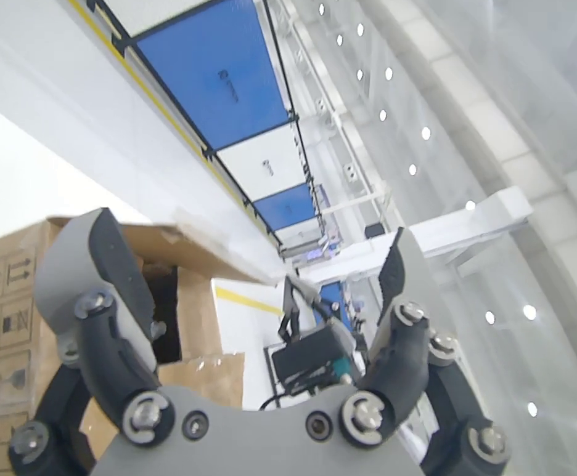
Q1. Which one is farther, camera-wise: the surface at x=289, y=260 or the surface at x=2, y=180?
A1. the surface at x=289, y=260

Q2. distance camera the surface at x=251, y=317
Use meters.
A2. 3.23 meters

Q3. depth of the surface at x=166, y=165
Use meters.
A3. 2.22 meters

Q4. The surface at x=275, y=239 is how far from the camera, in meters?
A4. 5.92 meters

